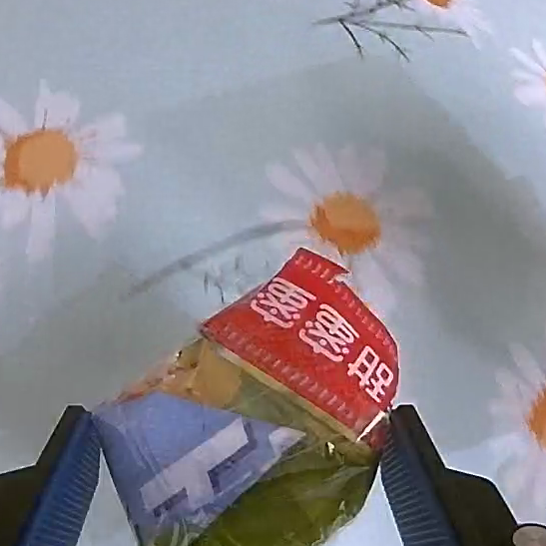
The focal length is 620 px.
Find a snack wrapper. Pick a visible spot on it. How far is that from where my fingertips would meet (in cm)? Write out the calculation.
Where the fingertips would meet: pixel (243, 427), depth ≈ 13.1 cm
Snack wrapper: pixel (244, 448), depth ≈ 10.6 cm
Ahead = object depth − fingertip depth = 10.6 − 13.1 = -2.5 cm
Right of the fingertips ≈ 0.0 cm
Down from the fingertips ≈ -0.2 cm
Distance = √(ahead² + right² + down²) = √((-2.5)² + 0.0² + (-0.2)²) = 2.5 cm
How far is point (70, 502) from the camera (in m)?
0.098
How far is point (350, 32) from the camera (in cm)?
23.7
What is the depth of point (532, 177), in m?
0.220
